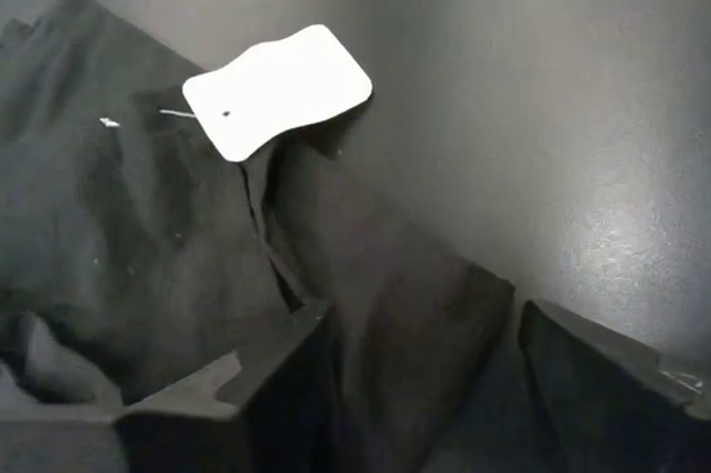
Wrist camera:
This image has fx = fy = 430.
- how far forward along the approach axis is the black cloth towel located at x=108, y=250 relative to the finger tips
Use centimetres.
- 1.8 centimetres from the fingertips.
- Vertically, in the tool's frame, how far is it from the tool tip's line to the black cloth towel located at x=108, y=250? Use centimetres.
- Shift 1.0 centimetres up to line up.
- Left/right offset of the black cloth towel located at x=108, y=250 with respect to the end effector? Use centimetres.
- About 9.2 centimetres left.
